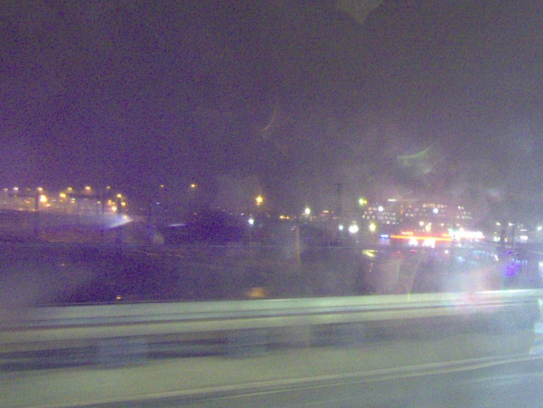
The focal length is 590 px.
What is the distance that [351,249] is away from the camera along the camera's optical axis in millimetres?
10283

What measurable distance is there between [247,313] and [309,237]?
12.3 ft

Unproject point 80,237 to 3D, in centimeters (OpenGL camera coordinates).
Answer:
(-266, -47, -872)

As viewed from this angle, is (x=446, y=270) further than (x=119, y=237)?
Yes

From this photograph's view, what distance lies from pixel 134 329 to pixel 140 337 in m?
1.12

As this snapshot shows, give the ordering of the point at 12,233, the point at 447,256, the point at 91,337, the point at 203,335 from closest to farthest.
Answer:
the point at 91,337 → the point at 203,335 → the point at 12,233 → the point at 447,256

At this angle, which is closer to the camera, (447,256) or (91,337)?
(91,337)

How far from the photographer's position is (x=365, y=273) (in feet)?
34.2

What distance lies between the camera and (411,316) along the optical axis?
27.7 feet

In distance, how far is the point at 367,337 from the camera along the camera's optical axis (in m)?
7.35

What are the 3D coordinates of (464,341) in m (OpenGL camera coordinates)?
(2.53, -1.72, -7.37)

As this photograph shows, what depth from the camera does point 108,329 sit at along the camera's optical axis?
5.89 meters

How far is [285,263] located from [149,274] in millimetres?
2180

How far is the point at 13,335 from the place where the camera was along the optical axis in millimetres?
5583

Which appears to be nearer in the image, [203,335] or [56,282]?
[203,335]

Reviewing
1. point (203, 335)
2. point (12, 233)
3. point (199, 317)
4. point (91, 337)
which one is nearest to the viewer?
point (199, 317)

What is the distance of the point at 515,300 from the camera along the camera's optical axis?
25.9ft

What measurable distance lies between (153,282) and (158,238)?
25.5 inches

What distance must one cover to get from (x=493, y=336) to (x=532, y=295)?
3.20 ft

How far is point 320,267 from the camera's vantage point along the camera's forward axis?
10109 mm

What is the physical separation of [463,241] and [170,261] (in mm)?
5755

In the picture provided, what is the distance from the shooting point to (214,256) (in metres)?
9.31

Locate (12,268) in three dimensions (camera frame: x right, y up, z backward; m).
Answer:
(-3.43, -0.85, -8.36)
